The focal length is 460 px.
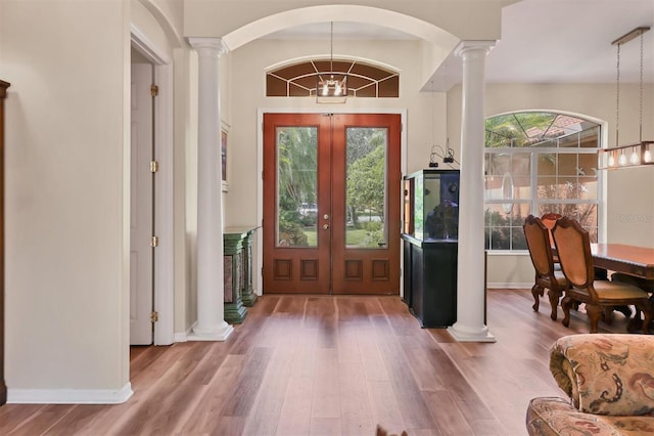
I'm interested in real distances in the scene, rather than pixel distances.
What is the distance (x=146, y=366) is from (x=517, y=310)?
4.09m

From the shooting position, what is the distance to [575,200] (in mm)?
6906

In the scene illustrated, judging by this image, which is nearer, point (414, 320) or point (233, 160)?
point (414, 320)

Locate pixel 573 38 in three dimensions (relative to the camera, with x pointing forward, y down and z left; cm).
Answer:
(502, -195, -269)

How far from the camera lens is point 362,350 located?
390 centimetres

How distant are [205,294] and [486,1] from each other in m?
3.65

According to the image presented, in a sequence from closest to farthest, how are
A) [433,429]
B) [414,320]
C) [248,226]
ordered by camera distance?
[433,429] < [414,320] < [248,226]

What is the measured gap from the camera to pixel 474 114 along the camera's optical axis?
164 inches

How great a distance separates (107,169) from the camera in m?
2.80

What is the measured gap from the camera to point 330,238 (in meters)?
6.29

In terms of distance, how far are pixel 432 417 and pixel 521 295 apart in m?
4.21

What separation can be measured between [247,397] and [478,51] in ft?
11.5

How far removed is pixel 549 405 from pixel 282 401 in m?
1.70

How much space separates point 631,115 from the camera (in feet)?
22.1

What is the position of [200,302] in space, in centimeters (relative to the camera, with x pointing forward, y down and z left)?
(419, 77, 115)

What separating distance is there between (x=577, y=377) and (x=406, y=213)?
166 inches

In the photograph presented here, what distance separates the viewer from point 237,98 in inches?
245

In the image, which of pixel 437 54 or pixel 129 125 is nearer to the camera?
pixel 129 125

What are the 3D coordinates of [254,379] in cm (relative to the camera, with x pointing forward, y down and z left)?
(323, 113, 51)

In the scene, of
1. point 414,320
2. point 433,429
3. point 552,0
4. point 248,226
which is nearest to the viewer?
point 433,429

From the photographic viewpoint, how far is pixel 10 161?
2764 mm

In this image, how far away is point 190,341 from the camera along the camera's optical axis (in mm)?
4105
